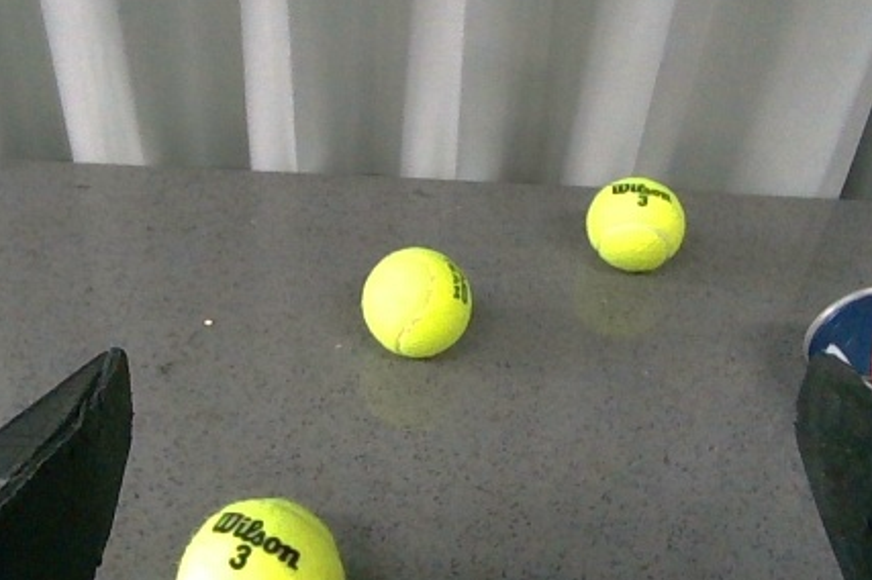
Q: How about the yellow-green ball near column 417, row 299, does it exceed 160 millimetres across? Reply YES or NO.
A: NO
Q: What's the camera's distance to the yellow-green ball near column 417, row 299?
A: 480 millimetres
